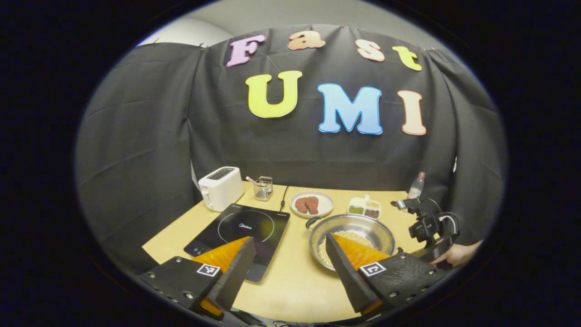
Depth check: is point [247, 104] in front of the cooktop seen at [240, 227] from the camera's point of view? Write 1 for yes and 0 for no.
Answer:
0
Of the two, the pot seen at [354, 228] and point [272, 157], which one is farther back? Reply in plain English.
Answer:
Depth comparison of the pot seen at [354, 228] and point [272, 157]: the farther is point [272, 157].
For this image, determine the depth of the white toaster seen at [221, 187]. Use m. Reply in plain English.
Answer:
The camera is separated from the white toaster seen at [221, 187] by 0.607 m.
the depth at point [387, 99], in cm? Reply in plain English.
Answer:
From the lens, point [387, 99] is about 62.4 cm away.
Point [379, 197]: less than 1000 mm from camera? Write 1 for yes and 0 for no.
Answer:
1
